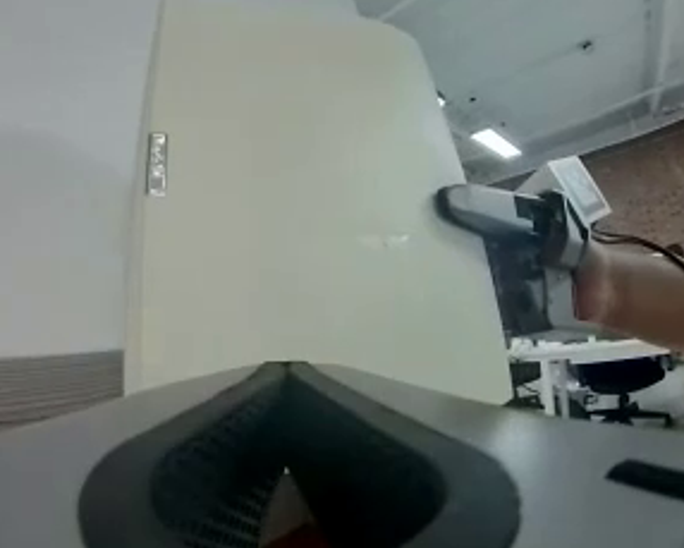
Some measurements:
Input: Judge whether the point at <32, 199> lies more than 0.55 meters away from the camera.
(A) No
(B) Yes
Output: A
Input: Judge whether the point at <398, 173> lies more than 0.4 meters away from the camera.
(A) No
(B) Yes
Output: A
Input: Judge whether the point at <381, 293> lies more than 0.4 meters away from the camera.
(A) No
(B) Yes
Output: A
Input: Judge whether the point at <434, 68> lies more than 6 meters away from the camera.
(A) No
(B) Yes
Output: A
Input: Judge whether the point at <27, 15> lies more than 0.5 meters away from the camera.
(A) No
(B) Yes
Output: A
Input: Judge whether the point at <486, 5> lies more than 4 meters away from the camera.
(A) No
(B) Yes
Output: A
